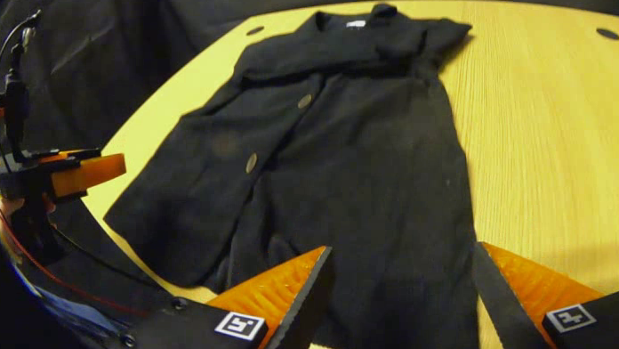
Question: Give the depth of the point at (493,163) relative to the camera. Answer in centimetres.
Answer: 22.3 centimetres

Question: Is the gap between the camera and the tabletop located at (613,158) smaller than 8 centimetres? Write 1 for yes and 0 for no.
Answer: 0

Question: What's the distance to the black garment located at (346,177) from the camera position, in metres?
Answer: 0.262 metres

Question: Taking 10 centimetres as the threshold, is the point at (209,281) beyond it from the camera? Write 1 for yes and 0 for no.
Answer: 1

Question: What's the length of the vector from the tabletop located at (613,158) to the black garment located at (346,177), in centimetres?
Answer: 27.0 centimetres

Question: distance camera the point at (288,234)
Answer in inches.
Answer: 9.6 inches

